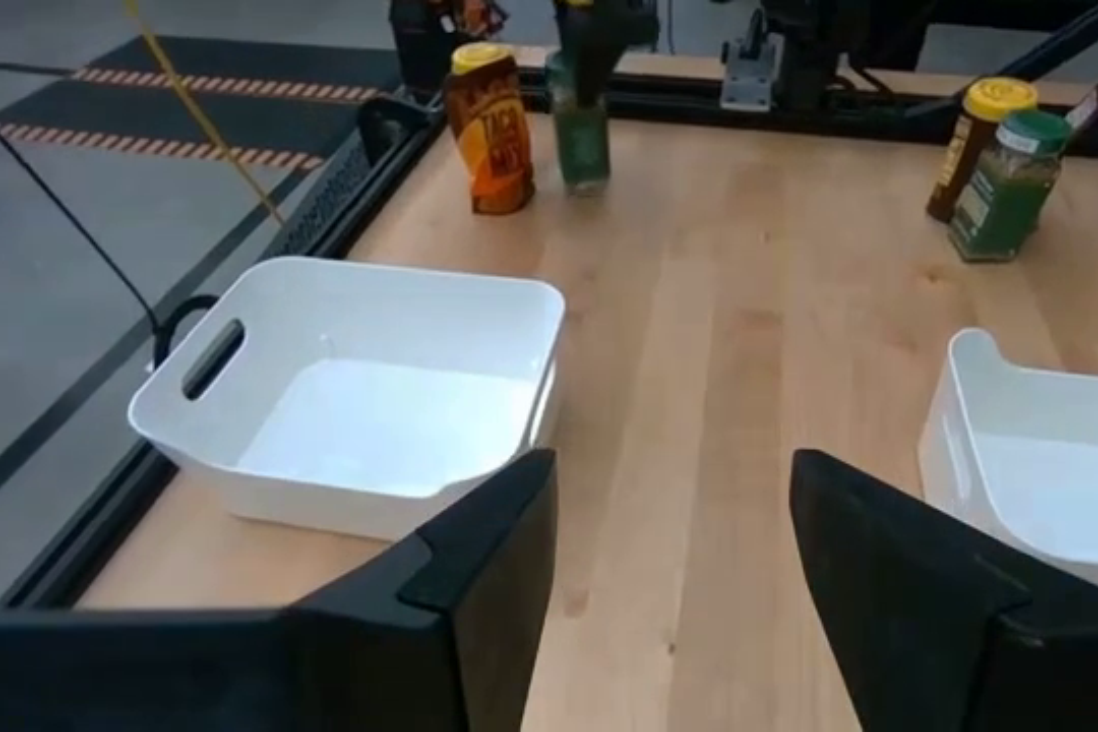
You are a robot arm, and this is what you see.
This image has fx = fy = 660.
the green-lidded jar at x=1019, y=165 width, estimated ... 0.052 meters
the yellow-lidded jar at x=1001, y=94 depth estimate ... 0.483 meters
